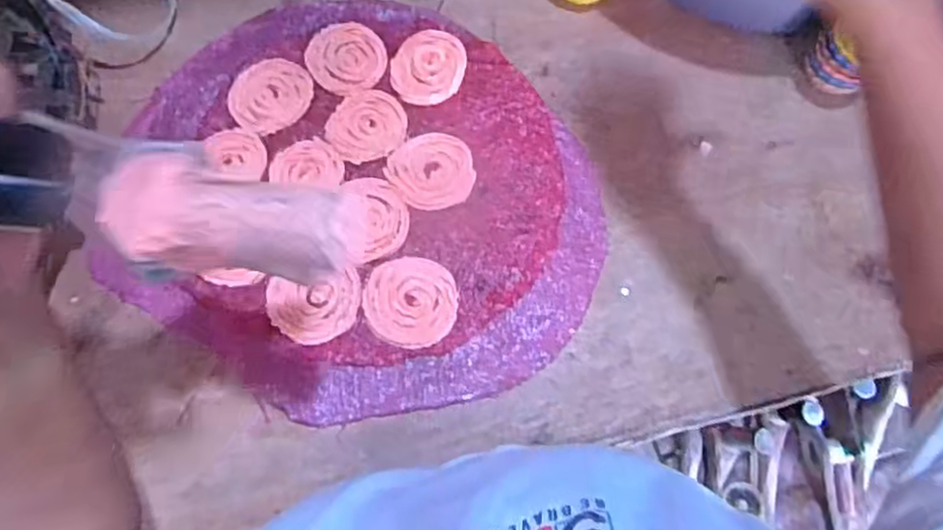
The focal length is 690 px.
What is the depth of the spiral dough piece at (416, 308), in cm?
58.4
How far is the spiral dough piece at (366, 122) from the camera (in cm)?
65.5
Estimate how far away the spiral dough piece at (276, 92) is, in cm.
66.6
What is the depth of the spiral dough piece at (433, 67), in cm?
67.6
